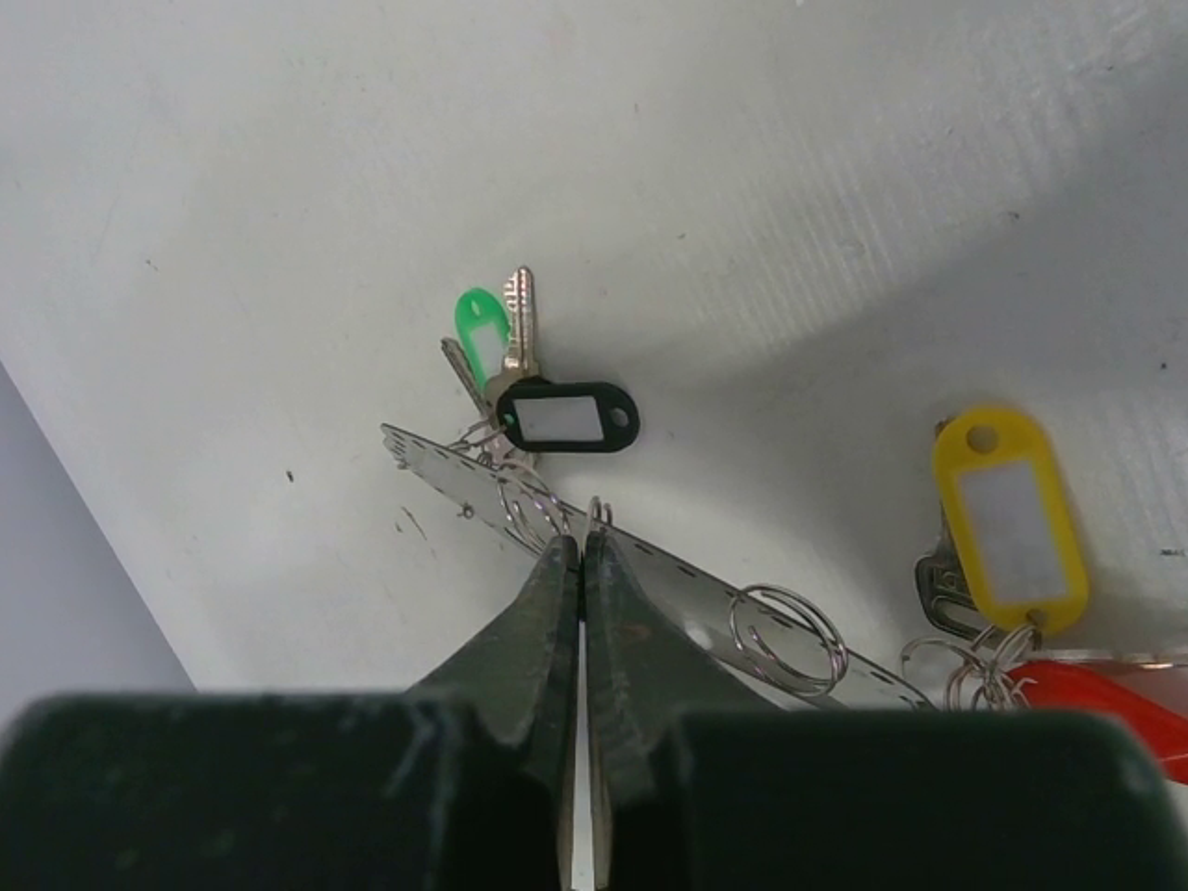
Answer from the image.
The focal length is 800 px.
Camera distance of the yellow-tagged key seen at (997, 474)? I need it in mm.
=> 163
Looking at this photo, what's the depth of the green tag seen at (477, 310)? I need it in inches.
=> 10.0
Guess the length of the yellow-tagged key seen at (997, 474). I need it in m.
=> 0.052
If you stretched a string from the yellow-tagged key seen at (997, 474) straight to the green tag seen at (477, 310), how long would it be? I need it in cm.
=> 15.8
